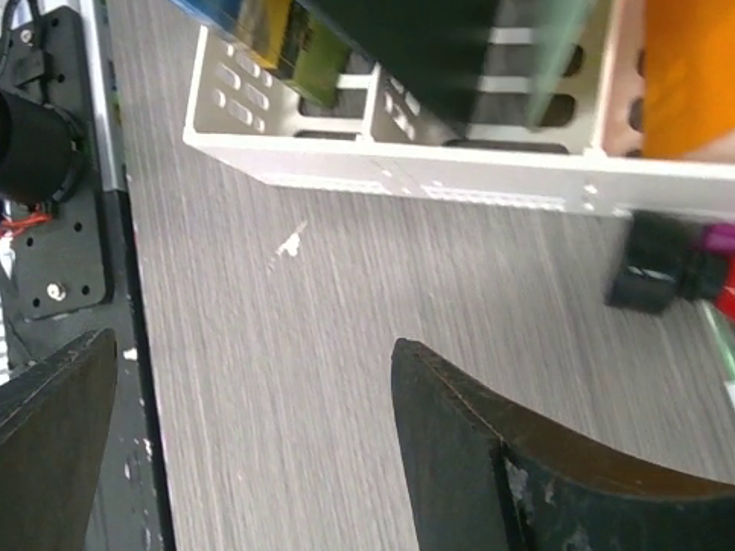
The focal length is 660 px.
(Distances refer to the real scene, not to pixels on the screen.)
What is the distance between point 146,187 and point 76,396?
0.294 meters

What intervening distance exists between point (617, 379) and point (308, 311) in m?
0.149

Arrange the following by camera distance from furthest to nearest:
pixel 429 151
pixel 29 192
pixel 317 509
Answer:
1. pixel 29 192
2. pixel 317 509
3. pixel 429 151

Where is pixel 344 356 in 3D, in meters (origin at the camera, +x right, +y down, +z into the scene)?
(-0.013, 0.042, 0.343)

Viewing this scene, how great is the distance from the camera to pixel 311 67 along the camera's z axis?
325 millimetres

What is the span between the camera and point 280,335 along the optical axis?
0.354 m

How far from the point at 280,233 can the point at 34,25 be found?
0.229 meters

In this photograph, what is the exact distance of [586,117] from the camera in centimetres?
31.9

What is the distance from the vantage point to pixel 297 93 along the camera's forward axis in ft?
1.171

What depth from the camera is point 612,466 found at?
8.2 cm

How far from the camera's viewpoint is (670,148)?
27.8 cm

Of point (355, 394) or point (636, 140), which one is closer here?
point (636, 140)

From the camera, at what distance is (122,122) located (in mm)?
394

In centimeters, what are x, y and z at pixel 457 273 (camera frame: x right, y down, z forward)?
(4.2, -0.1, 33.1)

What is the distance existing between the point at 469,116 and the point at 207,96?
0.127 m

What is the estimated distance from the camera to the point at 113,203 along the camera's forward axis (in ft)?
1.278

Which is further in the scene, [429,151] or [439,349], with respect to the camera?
[439,349]

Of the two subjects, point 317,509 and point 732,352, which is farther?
point 317,509

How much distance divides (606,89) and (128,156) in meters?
0.275

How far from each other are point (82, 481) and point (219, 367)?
247 millimetres

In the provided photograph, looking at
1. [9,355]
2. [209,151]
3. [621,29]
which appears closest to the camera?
[209,151]

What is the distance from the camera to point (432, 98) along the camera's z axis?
0.296m

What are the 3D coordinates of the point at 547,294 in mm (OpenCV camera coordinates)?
(80, 9, 319)
